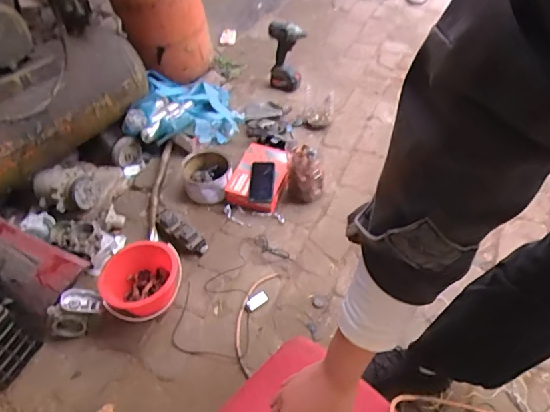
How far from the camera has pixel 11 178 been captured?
1.057 meters

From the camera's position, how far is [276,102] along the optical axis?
154.1 centimetres

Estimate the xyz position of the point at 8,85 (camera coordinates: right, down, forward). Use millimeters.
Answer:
(-585, -264, 948)

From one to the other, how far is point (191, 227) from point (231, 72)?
79.6 centimetres

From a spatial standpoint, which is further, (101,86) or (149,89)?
(149,89)

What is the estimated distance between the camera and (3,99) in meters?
0.948

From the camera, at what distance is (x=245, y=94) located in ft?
5.123

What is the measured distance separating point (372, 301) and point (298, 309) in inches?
26.04

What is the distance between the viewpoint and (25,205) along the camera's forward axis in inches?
47.43

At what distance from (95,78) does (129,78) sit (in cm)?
10.3

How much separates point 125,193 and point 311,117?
66.6 centimetres

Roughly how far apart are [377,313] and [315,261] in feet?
2.399

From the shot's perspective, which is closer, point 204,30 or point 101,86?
point 101,86

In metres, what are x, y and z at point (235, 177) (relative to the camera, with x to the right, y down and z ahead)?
(-0.113, -0.083, 1.233)

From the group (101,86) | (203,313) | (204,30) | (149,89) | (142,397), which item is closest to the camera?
(142,397)

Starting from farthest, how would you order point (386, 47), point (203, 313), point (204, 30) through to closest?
1. point (386, 47)
2. point (204, 30)
3. point (203, 313)

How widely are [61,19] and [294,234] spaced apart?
0.826m

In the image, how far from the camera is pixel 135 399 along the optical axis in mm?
917

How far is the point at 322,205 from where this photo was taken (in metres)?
1.257

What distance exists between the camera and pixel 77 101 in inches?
44.46

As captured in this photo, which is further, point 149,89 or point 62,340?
point 149,89

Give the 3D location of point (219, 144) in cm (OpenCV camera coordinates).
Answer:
(-17.9, -19.9, 139.1)

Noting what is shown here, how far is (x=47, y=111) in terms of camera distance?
1034 mm
